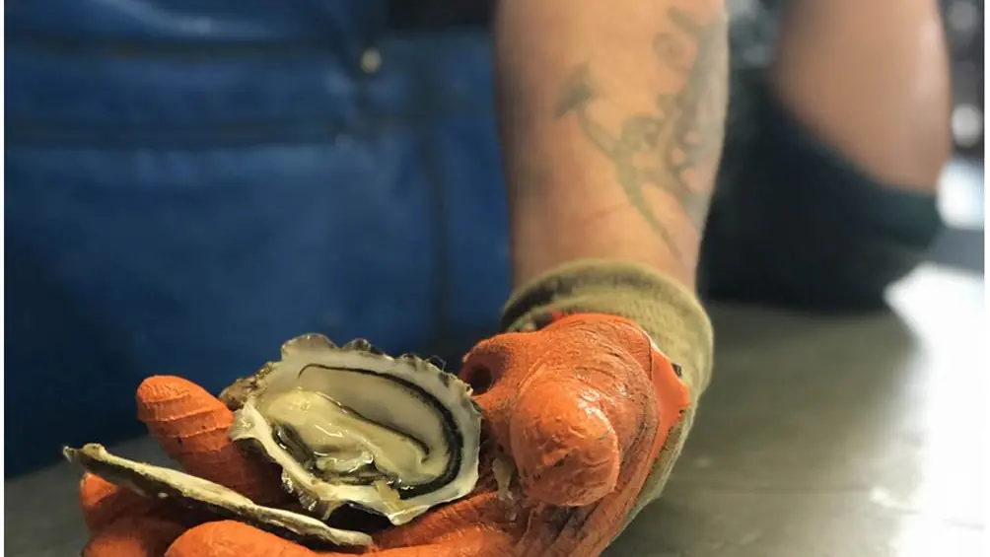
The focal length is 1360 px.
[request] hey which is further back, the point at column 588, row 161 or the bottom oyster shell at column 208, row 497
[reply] point at column 588, row 161
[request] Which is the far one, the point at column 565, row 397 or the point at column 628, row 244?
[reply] point at column 628, row 244
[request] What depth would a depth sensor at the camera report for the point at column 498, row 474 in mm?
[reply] 417
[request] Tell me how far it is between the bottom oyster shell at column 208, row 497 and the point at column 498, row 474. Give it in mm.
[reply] 87
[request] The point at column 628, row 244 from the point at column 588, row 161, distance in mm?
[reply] 45
